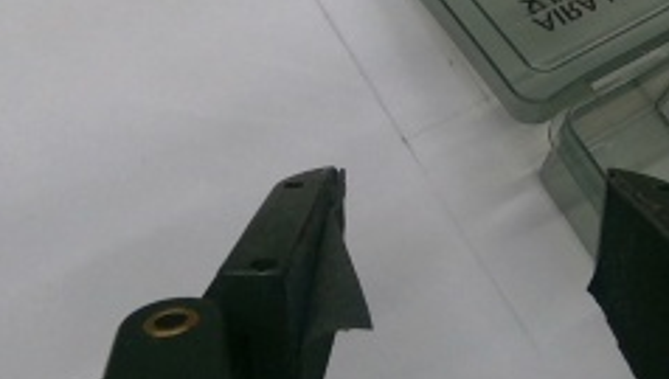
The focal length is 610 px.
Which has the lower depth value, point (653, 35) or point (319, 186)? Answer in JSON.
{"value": "point (319, 186)"}

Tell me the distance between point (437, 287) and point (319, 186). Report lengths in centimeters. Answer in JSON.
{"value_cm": 8.8}

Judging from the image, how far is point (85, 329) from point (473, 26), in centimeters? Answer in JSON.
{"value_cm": 14.3}

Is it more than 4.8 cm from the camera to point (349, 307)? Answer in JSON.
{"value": true}

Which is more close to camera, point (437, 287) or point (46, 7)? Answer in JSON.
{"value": "point (437, 287)"}

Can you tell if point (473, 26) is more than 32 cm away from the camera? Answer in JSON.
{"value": false}

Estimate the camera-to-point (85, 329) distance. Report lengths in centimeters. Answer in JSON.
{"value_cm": 18.1}

